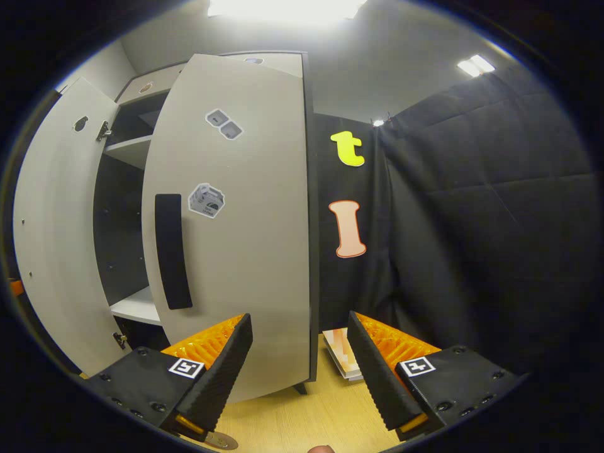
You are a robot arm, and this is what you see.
In this image, the point at (234, 202) is behind the point at (380, 350) by roughly two hundred twenty-one millimetres.
Along the camera's viewing axis, the point at (274, 233) is three hundred thirty-two millimetres out.
Subtracting the depth of the point at (257, 255) from that of the point at (371, 317) gives six hundred thirty-seven millimetres.
The point at (419, 248) lies at roughly eight hundred fifty-one millimetres from the camera.
As the crow flies, the point at (359, 239) to the point at (257, 255) is seven hundred forty-seven millimetres.
Measured point to point, the point at (371, 317) and the point at (419, 248) are five hundred nine millimetres apart.
Relative to the camera, the point at (359, 239) sits at a depth of nine hundred seventy-three millimetres.
